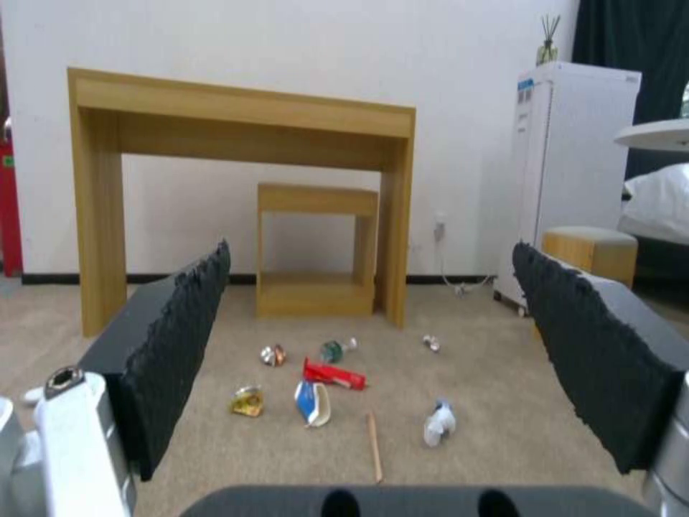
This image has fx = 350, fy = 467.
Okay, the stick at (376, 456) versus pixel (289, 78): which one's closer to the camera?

the stick at (376, 456)

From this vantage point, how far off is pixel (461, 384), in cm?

121.9 centimeters

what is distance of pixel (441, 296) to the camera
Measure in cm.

210.3 centimeters

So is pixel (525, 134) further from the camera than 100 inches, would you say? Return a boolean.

false

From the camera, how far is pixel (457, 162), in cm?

224.5 centimeters

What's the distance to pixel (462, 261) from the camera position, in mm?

2340 millimeters

